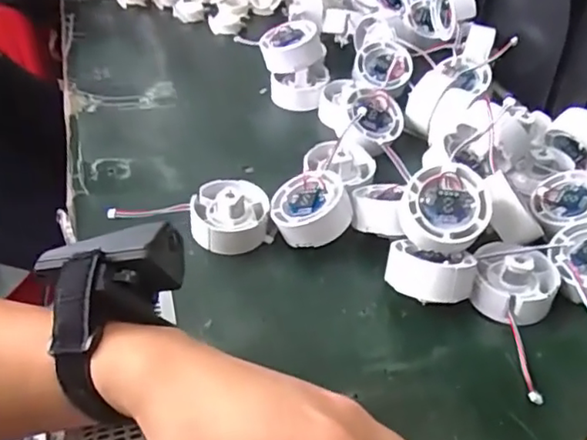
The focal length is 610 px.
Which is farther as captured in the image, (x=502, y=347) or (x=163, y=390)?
(x=502, y=347)

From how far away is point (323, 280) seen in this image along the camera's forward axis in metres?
0.413

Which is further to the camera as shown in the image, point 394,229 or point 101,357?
point 394,229

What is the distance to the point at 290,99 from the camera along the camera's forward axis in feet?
1.878

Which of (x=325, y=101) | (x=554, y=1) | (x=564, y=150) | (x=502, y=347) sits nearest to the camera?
(x=502, y=347)

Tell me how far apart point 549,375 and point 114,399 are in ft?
0.794

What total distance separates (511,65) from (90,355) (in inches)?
19.84

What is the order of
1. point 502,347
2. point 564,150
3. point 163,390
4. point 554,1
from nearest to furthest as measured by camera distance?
point 163,390 < point 502,347 < point 564,150 < point 554,1

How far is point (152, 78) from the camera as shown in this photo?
0.587 metres

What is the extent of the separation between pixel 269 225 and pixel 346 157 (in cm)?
8.4

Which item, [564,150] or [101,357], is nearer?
[101,357]

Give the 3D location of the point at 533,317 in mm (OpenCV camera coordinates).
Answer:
(151, 61, 388)

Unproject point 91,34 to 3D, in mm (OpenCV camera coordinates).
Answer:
(-226, -208, 687)

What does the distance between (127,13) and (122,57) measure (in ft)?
0.418

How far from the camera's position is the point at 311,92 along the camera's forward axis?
564mm

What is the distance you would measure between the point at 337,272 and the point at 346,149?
0.102 meters

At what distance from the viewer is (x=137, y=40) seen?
680 mm

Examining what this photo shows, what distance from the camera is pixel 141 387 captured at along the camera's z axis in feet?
0.850

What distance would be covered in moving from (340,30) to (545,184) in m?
0.302

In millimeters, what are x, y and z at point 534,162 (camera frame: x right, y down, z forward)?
(191, -46, 488)

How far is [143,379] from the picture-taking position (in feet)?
0.853

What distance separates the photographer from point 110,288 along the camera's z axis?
287mm

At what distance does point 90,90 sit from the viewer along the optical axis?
0.589m
